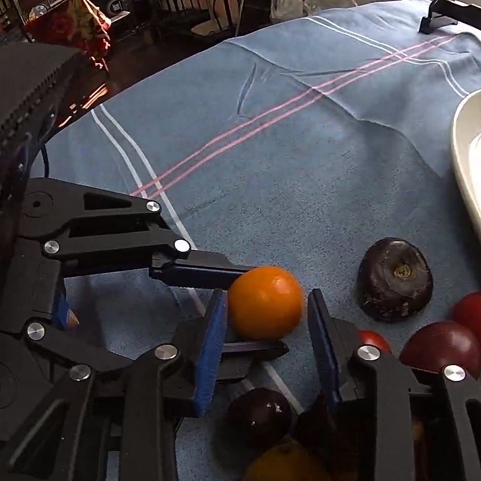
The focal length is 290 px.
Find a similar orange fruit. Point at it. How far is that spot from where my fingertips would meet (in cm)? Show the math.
Where the fingertips would meet: at (270, 304), depth ≈ 12.9 cm
Similar orange fruit: at (265, 300), depth ≈ 12.1 cm
Forward = object depth - fingertip depth = 12.1 - 12.9 = -0.8 cm
Right of the fingertips ≈ -0.3 cm
Down from the fingertips ≈ -0.4 cm
Total distance = √(forward² + right² + down²) = √((-0.8)² + (-0.3)² + (-0.4)²) = 0.9 cm
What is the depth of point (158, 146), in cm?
23.7
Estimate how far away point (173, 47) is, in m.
2.317
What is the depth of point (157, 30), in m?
2.544
